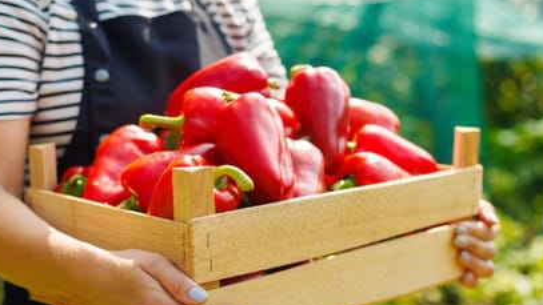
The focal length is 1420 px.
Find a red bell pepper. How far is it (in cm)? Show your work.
Position in the image: (256, 145)
Edge pixels: (235, 99), (280, 199)
Size in the image = √((280 − 235)² + (199 − 99)²) = 110 px
True size ≈ 11.1 cm
Distance from the camera = focal length × true size ÷ size in the image = 1420 × 11.1 ÷ 110 = 143.3 cm
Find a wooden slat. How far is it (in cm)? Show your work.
Position in the image: (330, 221)
Edge pixels: (194, 253), (479, 189)
Size in the image = √((479 − 194)² + (253 − 189)²) = 292 px
True size ≈ 29.0 cm
Distance from the camera = focal length × true size ÷ size in the image = 1420 × 29.0 ÷ 292 = 141.0 cm
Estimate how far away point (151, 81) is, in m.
1.629
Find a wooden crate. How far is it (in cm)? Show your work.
Position in the image: (286, 240)
Edge pixels: (42, 216), (450, 240)
Size in the image = √((450 − 42)² + (240 − 216)²) = 409 px
True size ≈ 41.0 cm
Distance from the camera = focal length × true size ÷ size in the image = 1420 × 41.0 ÷ 409 = 142.3 cm
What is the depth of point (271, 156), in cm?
142.0
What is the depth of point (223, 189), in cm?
137.5
